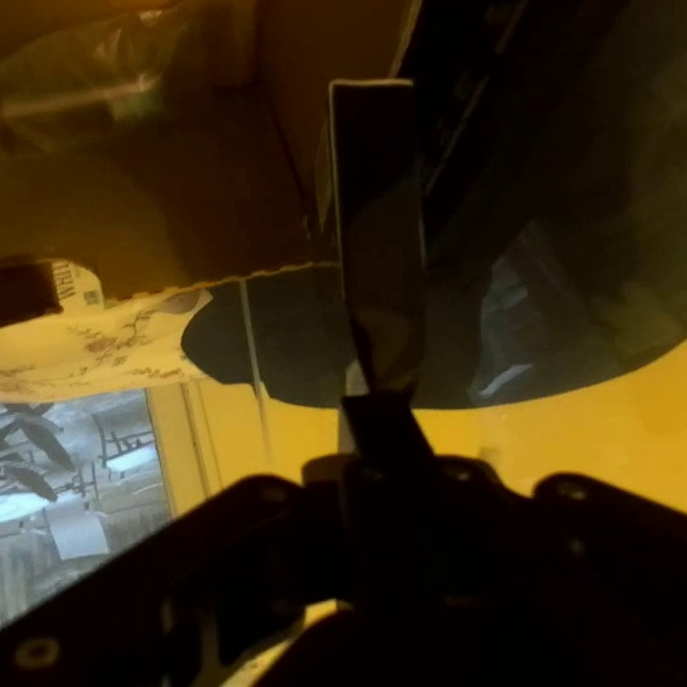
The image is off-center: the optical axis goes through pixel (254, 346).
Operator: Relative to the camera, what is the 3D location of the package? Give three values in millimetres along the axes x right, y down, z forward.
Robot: (30, -28, 165)
